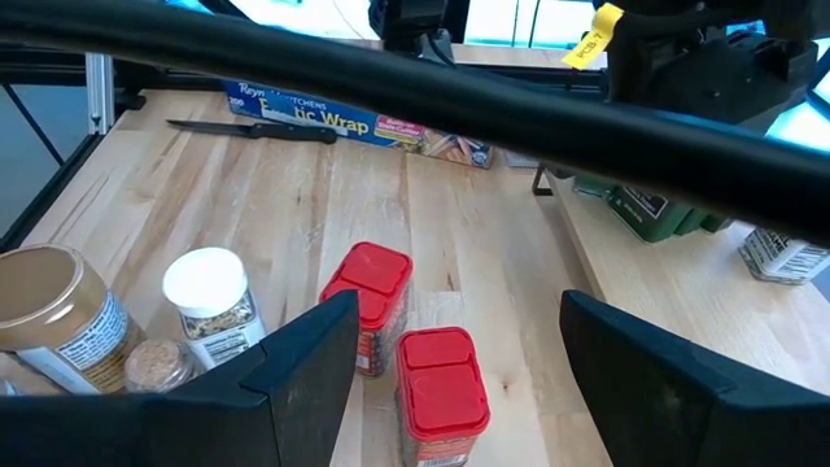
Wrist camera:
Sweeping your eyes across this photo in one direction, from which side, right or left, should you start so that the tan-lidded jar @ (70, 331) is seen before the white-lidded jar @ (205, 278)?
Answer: Left.
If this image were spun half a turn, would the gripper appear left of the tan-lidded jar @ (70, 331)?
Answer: Yes.
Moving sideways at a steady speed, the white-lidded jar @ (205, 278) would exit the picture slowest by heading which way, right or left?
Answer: Right.
